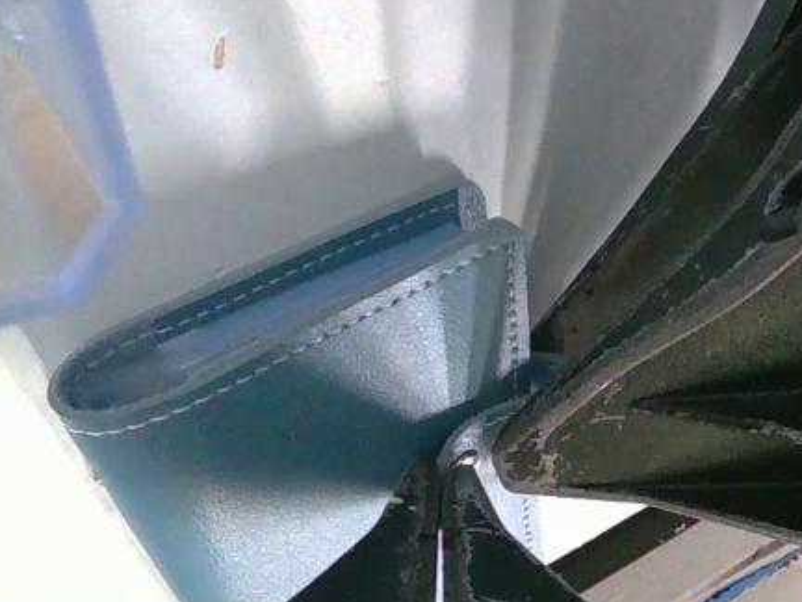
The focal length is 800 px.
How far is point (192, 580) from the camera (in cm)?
12.9
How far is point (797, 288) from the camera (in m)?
0.107
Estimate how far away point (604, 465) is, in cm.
14.2
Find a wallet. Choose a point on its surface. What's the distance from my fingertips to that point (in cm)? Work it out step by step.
Where the fingertips would meet: at (442, 484), depth ≈ 14.9 cm
Wallet: at (251, 407), depth ≈ 11.9 cm
Ahead = object depth - fingertip depth = 11.9 - 14.9 = -3.0 cm
Right of the fingertips ≈ -2.8 cm
Down from the fingertips ≈ -1.5 cm
Total distance = sqrt(ahead^2 + right^2 + down^2) = sqrt((-3.0)^2 + (-2.8)^2 + (-1.5)^2) = 4.4 cm
